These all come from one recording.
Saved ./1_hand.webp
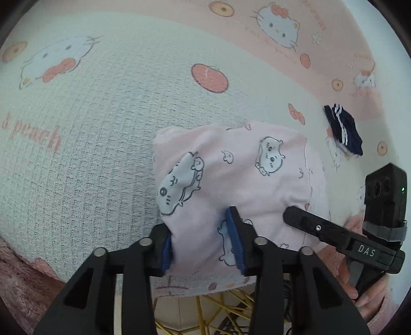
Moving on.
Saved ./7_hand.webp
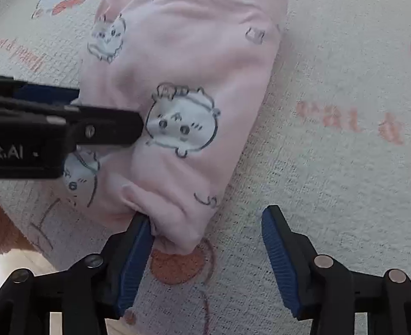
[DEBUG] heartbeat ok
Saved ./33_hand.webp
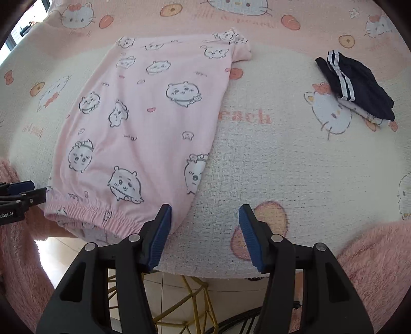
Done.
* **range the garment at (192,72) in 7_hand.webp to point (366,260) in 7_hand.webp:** 4.6 inches.
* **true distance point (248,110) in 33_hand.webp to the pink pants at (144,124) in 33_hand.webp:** 4.5 inches.
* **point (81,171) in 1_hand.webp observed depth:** 3.8 inches.
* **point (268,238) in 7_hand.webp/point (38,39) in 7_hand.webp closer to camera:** Point (268,238) in 7_hand.webp.
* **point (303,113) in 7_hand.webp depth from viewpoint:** 5.0 inches.
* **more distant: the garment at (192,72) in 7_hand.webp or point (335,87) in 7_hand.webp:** Point (335,87) in 7_hand.webp.
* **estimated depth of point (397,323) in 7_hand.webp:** 1.8 inches.
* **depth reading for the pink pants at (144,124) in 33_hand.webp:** 6.3 inches.
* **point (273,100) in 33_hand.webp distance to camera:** 6.4 inches.
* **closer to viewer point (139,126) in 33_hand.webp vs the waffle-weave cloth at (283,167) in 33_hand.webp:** The waffle-weave cloth at (283,167) in 33_hand.webp.
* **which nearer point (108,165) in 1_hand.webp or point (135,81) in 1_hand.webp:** Point (108,165) in 1_hand.webp.
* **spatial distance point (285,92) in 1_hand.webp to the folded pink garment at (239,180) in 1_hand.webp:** 9.2 inches.
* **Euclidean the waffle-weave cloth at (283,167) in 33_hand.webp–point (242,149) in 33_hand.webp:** 1.7 inches.
